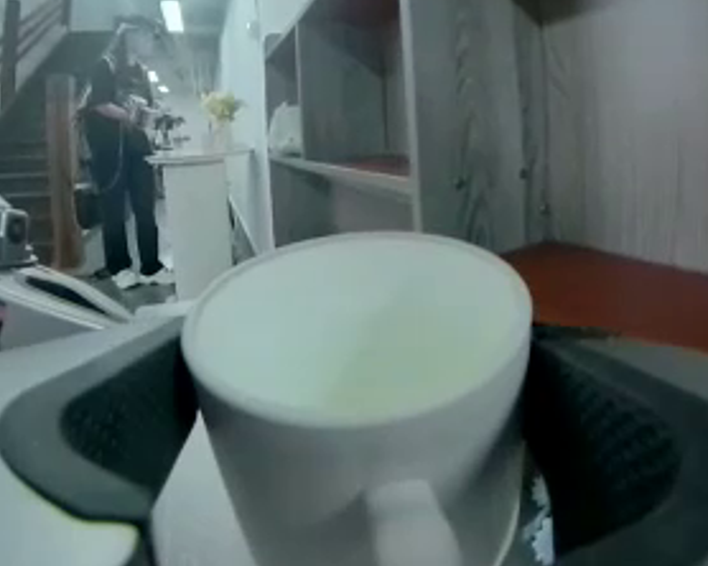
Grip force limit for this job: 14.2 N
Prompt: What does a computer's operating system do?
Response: It manages the computer's hardware and lets other programs run on it.

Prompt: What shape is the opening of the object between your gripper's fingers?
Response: Round

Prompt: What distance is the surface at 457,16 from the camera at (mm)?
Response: 221 millimetres

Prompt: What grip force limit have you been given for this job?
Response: 14.2 N

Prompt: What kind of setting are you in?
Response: Indoors, beside a shelving unit

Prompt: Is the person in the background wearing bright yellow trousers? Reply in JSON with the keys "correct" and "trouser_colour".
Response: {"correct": false, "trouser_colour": "black"}

